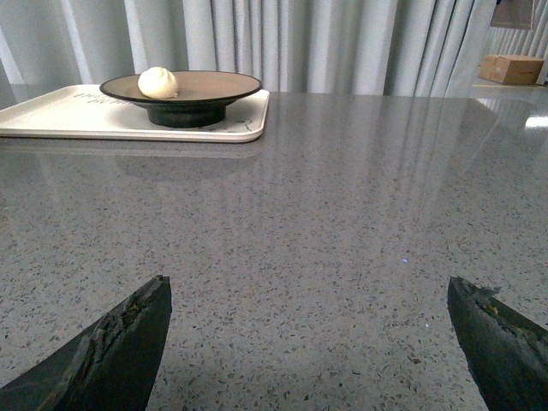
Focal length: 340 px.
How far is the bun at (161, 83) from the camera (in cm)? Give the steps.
Physical size ≈ 5.4 cm
Opposite edges: (138, 83), (176, 83)
Size in the image = 176 - 138 = 38 px
Distance from the camera = focal length * physical size / size in the image = 340 * 5.4 / 38 = 48.3 cm
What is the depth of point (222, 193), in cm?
31.3
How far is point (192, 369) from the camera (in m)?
0.160
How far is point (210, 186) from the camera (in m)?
0.325
